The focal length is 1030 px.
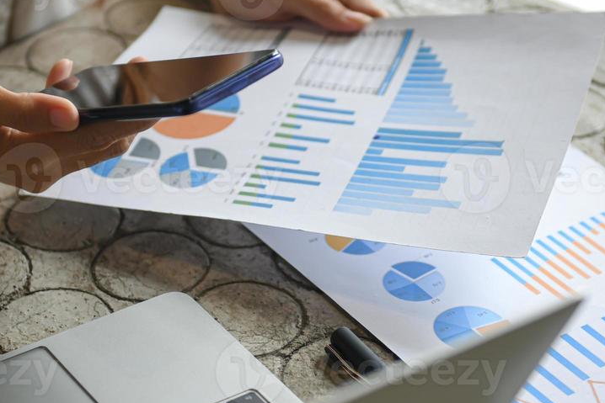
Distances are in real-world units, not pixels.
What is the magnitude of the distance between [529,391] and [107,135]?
30 centimetres

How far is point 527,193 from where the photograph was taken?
67 centimetres

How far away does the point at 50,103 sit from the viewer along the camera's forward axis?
62cm

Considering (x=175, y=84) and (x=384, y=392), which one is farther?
(x=175, y=84)

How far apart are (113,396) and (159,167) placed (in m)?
0.22

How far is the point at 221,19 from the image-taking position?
923 millimetres

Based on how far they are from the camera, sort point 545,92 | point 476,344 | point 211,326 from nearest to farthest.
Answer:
point 476,344, point 211,326, point 545,92

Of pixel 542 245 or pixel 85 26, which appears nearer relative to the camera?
pixel 542 245

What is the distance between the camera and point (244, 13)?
3.02 feet

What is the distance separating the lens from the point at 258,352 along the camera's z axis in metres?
0.61

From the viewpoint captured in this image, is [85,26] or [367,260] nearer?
[367,260]

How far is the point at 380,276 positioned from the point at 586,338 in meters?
0.13

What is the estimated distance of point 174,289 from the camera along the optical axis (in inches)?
26.0

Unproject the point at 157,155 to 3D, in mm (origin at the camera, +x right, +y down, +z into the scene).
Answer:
(-107, -34, 757)

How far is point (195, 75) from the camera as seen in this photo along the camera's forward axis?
27.8 inches

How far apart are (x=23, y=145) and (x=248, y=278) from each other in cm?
17

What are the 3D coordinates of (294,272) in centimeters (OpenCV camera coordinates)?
(-1, 5, 67)

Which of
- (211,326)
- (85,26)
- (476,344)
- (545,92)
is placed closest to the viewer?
(476,344)

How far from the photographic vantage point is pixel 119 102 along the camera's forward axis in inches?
26.8

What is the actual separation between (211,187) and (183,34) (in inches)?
9.1

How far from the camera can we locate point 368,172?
0.71 metres

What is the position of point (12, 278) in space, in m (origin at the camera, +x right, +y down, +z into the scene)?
(-0.19, 0.05, 0.67)

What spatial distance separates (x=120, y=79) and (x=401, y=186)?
0.21 meters
